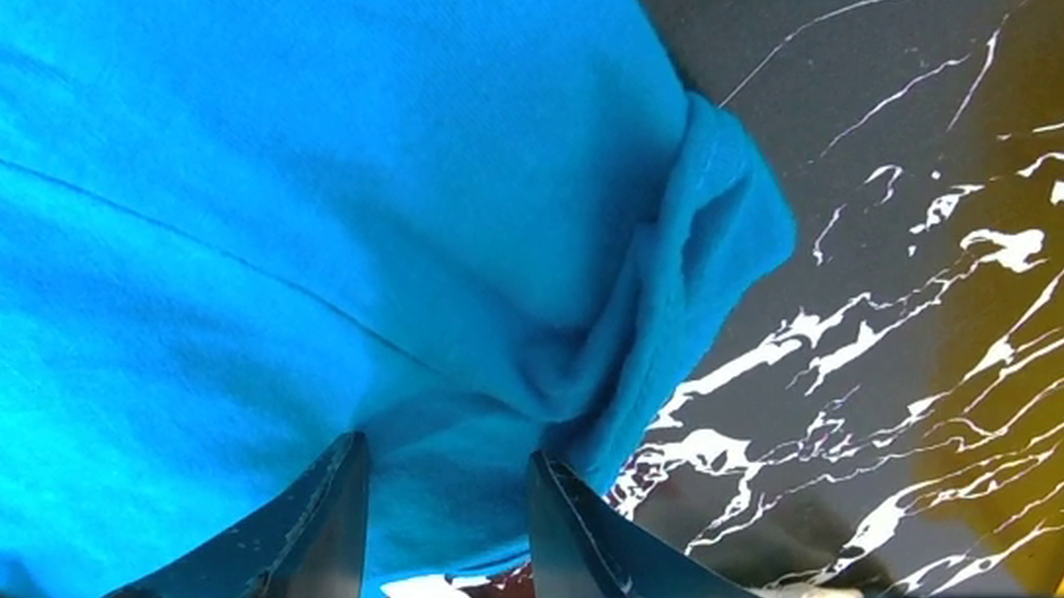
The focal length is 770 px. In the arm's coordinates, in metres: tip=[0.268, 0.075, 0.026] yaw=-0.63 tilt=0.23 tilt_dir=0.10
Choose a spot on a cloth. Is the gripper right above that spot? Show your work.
Cloth: pixel (212, 179)
Going straight down, the gripper lands at: (436, 433)
Gap right in the image ≈ -0.032 m
Gap up in the image ≈ 0.057 m
Image right, in the arm's axes = (cos(yaw), sin(yaw)) = (cos(-0.63), sin(-0.63)) = (0.808, -0.589)
Image up, in the arm's axes = (-sin(yaw), cos(yaw)) = (0.589, 0.808)
Move = gap right × image right + gap up × image up = -0.032 × (0.808, -0.589) + 0.057 × (0.589, 0.808) = (0.008, 0.065) m
Goal = tip + move = (0.268, 0.075) + (0.008, 0.065) = (0.276, 0.140) m
Length of the move = √(0.008² + 0.065²) = 0.065 m
Lined up (within 0.02 m)? 0.065 ≥ 0.02, so no
